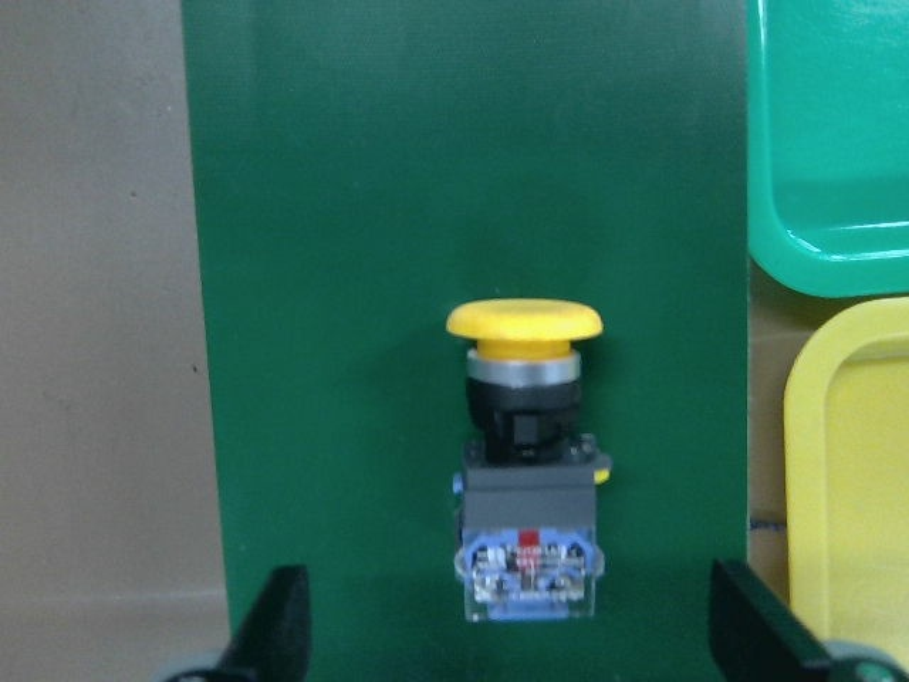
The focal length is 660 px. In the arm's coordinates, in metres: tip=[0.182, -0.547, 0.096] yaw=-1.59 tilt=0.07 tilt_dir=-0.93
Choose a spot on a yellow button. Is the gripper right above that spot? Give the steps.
Yellow button: at (509, 327)
Where the gripper would land: (507, 583)
Gap right in the image ≈ 0.001 m
Gap up in the image ≈ 0.062 m
Image right, in the arm's axes = (cos(yaw), sin(yaw)) = (cos(-1.59), sin(-1.59)) = (-0.019, -1.000)
Image up, in the arm's axes = (-sin(yaw), cos(yaw)) = (1.000, -0.019)
Move = gap right · image right + gap up · image up = 0.001 · (-0.019, -1.000) + 0.062 · (1.000, -0.019) = (0.062, -0.002) m
New position = tip + move = (0.182, -0.547) + (0.062, -0.002) = (0.244, -0.549) m
Length of the move = √(0.062² + (-0.002)²) = 0.062 m
Lined up (within 0.02 m)? 0.062 ≥ 0.02, so no
